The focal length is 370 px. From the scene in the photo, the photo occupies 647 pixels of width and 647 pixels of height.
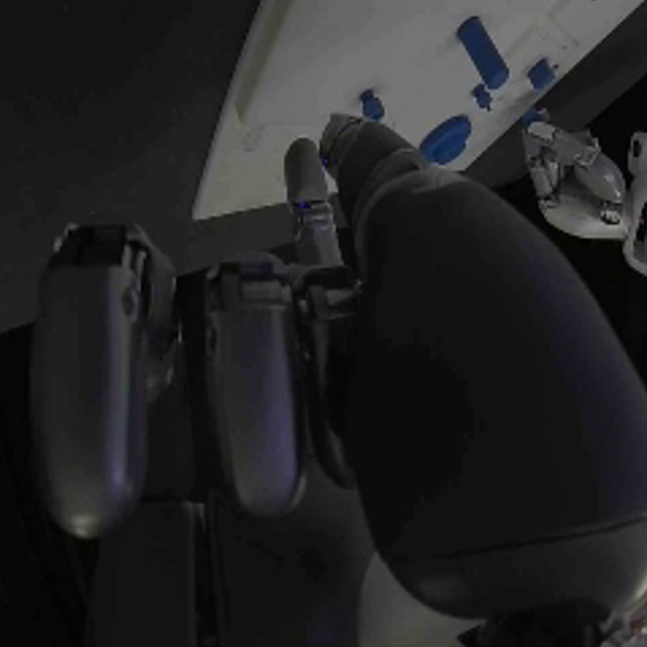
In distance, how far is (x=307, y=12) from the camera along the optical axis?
0.133m

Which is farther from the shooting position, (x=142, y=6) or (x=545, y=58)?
(x=545, y=58)

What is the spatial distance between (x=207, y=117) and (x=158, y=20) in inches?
2.68

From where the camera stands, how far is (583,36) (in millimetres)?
245

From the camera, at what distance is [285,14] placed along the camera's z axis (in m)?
0.131

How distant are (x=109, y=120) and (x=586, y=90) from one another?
602 mm

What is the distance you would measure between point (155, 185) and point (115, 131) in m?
0.057

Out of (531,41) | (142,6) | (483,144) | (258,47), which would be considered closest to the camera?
(142,6)

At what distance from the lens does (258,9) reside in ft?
0.469

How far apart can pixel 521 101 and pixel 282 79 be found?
0.317 metres

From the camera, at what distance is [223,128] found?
0.663ft

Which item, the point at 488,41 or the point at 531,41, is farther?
the point at 531,41

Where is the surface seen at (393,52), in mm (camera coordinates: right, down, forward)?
(37, -122, 177)

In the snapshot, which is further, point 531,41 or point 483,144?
point 483,144

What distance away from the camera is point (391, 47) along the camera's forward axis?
0.172 m

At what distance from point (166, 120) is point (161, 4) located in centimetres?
6.6

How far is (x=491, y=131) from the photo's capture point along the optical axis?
0.391 meters

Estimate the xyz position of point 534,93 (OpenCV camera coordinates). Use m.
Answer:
(0.242, -0.209, 0.332)

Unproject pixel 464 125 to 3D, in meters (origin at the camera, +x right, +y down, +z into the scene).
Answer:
(0.138, -0.155, 0.316)

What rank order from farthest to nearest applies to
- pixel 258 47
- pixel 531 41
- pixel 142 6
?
pixel 531 41, pixel 258 47, pixel 142 6

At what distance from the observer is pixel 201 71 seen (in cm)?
16.6

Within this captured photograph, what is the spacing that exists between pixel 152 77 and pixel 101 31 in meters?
0.036

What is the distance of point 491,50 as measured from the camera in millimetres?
166
